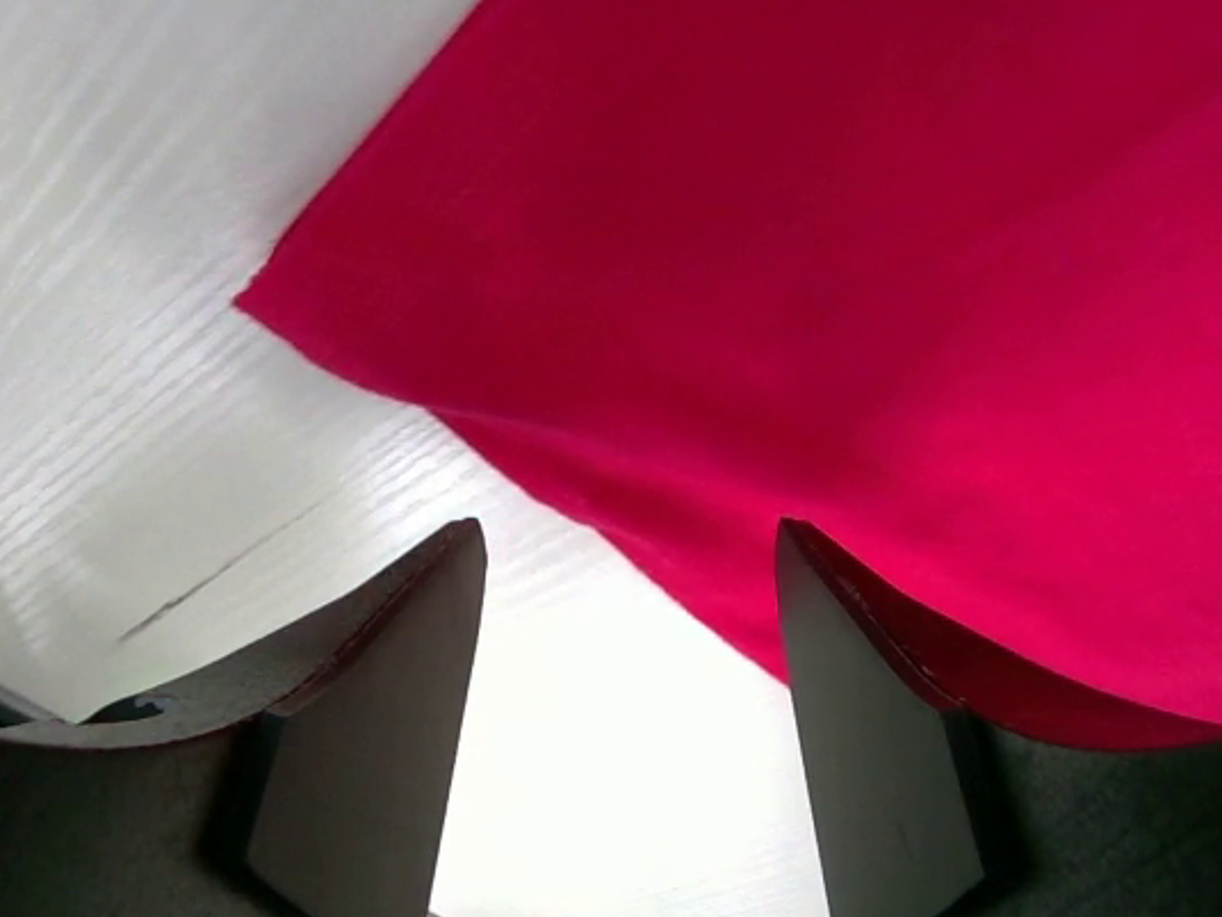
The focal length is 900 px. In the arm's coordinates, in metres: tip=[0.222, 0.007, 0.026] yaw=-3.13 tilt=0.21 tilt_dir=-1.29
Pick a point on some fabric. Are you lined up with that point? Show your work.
Fabric: pixel (901, 213)
Spot straight below the gripper: (635, 455)
Offset right in the picture ~ 0.041 m
Offset up in the picture ~ 0.050 m
Picture right, in the arm's axes = (cos(yaw), sin(yaw)) = (cos(-3.13), sin(-3.13)) = (-1.000, -0.012)
Picture up, in the arm's axes = (-sin(yaw), cos(yaw)) = (0.012, -1.000)
Move = offset right * picture right + offset up * picture up = 0.041 * (-1.000, -0.012) + 0.050 * (0.012, -1.000) = (-0.040, -0.050) m
New position = tip + move = (0.222, 0.007) + (-0.040, -0.050) = (0.182, -0.043) m
Distance to move = sqrt((-0.040)**2 + (-0.050)**2) = 0.064 m
Lined up (within 0.02 m)? 0.064 >= 0.02, so no
